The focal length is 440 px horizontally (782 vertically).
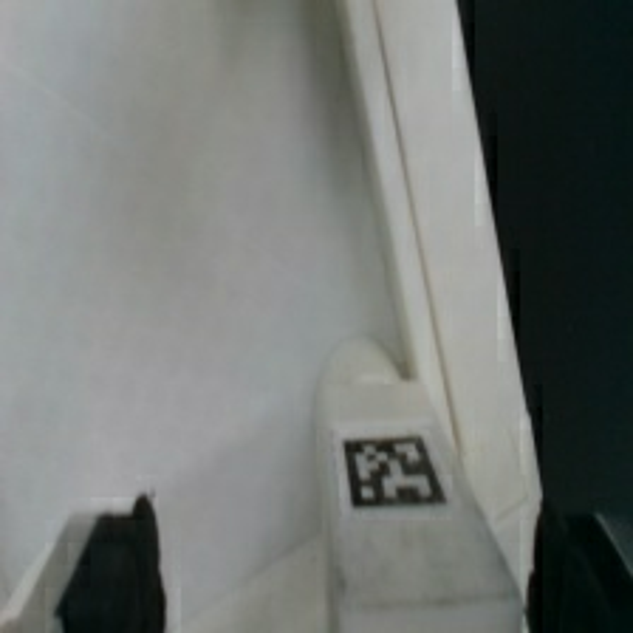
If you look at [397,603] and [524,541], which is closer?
[397,603]

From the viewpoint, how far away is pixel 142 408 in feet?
0.517

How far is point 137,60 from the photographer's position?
0.142 m

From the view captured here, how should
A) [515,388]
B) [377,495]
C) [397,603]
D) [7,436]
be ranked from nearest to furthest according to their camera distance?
[397,603]
[377,495]
[515,388]
[7,436]

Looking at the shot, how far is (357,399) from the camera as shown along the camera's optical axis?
12.5 centimetres

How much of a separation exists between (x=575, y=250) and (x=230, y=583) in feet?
0.469

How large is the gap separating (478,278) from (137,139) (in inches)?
4.32

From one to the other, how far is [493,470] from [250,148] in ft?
0.318

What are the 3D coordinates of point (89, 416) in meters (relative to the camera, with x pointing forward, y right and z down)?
(0.157, -0.081, 0.021)

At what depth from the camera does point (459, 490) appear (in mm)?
93

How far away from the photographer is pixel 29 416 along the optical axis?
15.6 centimetres

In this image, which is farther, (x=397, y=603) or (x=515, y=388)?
(x=515, y=388)

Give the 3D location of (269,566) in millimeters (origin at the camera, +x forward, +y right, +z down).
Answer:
(168, -19, 54)

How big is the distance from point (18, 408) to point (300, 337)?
0.099 metres

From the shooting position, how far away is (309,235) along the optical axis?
5.99 inches

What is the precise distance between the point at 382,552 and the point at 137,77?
0.114 meters

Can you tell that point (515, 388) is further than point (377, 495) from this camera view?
Yes

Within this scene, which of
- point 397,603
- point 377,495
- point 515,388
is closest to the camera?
point 397,603

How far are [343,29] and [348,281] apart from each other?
0.153 ft

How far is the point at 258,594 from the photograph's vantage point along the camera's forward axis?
161 millimetres

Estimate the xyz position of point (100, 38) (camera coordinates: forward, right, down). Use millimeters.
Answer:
(140, -69, -48)

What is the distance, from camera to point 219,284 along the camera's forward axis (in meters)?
0.153

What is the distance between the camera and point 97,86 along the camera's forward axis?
0.142 metres
